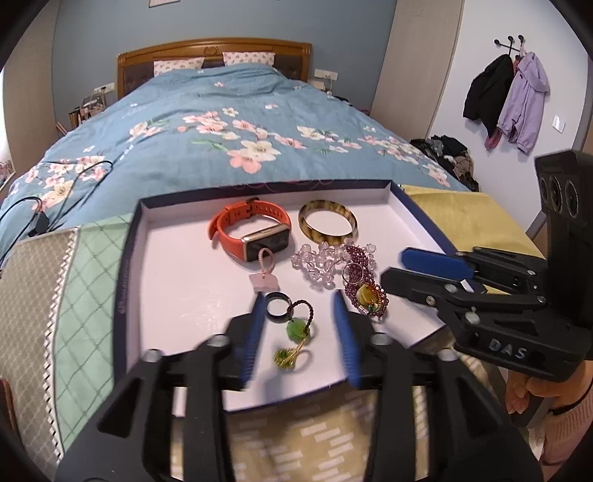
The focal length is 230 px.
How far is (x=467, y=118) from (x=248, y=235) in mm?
1936

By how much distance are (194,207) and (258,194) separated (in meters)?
0.066

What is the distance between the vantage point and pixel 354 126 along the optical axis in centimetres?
88.6

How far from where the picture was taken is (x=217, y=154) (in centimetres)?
41.4

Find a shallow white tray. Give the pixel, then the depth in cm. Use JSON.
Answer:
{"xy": [416, 227], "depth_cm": 24.9}

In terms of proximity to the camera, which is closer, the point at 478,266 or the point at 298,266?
the point at 478,266

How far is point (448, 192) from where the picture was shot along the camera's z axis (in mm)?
348

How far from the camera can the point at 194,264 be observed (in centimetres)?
17.5

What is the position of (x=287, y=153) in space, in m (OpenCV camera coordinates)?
(-0.027, -0.198, 0.505)

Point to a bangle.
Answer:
(328,221)

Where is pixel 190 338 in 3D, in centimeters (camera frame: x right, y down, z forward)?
(-7.4, 6.8, 13.2)

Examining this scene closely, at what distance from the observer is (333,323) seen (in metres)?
0.160

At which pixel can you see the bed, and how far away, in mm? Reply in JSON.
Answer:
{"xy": [222, 110], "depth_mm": 685}

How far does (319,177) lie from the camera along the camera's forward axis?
1.483 feet

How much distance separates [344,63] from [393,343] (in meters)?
2.577

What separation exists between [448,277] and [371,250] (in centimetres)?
8.3

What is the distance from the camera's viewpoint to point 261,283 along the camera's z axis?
16.6cm

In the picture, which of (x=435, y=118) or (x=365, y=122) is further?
(x=435, y=118)

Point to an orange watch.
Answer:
(249, 232)

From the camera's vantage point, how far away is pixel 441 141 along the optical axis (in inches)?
52.42

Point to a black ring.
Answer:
[278, 307]

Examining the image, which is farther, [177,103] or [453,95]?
[453,95]
